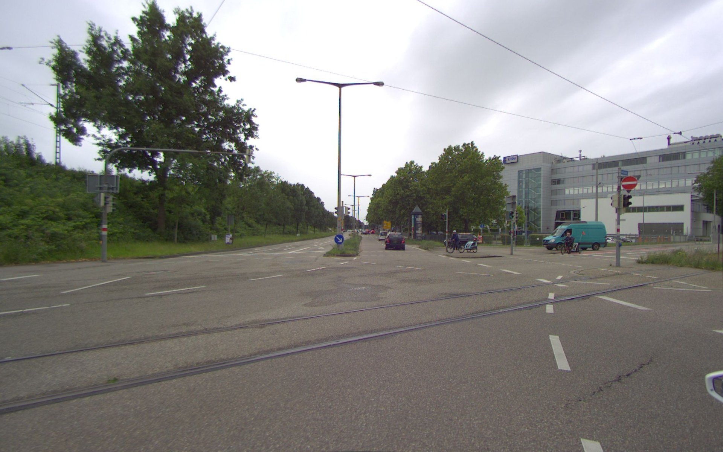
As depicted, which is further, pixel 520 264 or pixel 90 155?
pixel 90 155

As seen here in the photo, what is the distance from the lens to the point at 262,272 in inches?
454

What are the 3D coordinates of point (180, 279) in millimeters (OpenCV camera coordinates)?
(-5082, 1343, 10261)

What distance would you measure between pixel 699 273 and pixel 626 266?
2054 millimetres

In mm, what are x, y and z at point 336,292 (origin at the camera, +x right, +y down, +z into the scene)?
(-607, 1352, 8181)

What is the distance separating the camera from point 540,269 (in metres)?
12.7

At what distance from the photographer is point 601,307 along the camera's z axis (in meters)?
6.76

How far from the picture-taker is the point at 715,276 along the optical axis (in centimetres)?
1145

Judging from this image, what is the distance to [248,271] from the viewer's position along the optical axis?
12.0 meters

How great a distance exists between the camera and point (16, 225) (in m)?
17.0

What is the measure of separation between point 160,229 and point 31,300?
97.3ft

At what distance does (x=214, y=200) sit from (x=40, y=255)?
18099 mm

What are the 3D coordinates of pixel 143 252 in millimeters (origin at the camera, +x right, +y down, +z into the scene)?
(-12412, 1277, 20860)

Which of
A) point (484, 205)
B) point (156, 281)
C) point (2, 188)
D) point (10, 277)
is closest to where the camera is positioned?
point (156, 281)

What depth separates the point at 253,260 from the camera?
16149 mm

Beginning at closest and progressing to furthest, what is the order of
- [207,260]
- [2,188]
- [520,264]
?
1. [520,264]
2. [207,260]
3. [2,188]

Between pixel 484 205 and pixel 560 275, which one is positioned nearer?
pixel 560 275

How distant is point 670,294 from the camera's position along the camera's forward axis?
8120 mm

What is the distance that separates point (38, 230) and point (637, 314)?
24206 millimetres

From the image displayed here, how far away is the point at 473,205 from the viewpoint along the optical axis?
185 ft

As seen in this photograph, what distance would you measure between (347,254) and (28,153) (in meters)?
29.7

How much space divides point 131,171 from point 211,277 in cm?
3841

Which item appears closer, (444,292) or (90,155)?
(444,292)
